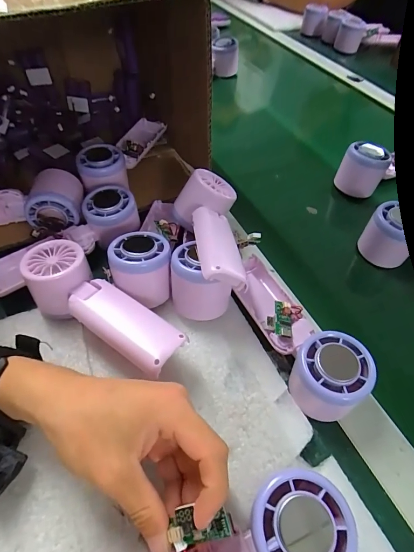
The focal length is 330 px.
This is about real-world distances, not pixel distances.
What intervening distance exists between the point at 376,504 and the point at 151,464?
0.165m

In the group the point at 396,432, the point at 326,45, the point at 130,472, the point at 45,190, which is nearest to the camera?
the point at 130,472

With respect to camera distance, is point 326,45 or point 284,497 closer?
point 284,497

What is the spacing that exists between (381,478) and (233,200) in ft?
0.913

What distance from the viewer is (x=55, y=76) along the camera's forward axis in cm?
49.2

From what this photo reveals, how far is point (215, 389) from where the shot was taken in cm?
28.0

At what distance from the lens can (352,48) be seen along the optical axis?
2.578ft

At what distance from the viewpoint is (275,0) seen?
1.013 meters

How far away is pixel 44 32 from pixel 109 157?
6.47 inches

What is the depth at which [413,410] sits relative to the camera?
2.615 feet

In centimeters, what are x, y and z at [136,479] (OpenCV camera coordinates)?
(-4.0, 11.4, 18.8)

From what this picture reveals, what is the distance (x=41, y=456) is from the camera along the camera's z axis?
24.8cm

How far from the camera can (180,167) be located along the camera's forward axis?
495 millimetres

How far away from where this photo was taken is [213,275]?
0.871ft

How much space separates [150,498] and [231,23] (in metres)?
1.093

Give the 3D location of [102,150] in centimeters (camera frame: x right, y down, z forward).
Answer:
(-12.5, -14.9, 39.7)

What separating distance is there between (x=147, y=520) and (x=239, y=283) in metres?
0.171

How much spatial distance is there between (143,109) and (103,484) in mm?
549

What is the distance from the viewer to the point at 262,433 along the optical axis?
0.848ft

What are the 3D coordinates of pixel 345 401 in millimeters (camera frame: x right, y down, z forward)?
(98, 89, 237)

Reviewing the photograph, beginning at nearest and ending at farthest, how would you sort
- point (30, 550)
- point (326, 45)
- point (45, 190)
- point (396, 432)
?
point (30, 550) < point (396, 432) < point (45, 190) < point (326, 45)

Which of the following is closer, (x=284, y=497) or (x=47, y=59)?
(x=284, y=497)

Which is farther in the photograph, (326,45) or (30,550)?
(326,45)
